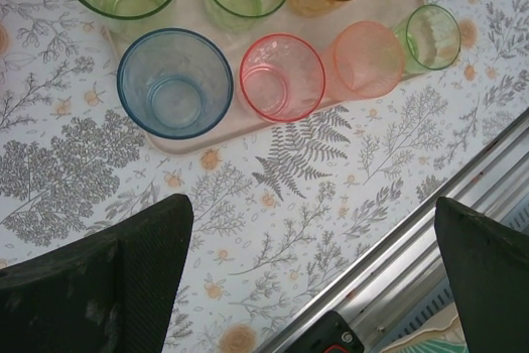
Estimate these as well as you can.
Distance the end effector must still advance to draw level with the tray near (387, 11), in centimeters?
It's 38.7 cm.
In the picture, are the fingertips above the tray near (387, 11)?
No.
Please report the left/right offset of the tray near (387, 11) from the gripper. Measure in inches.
My estimate is 3.8 in to the right.
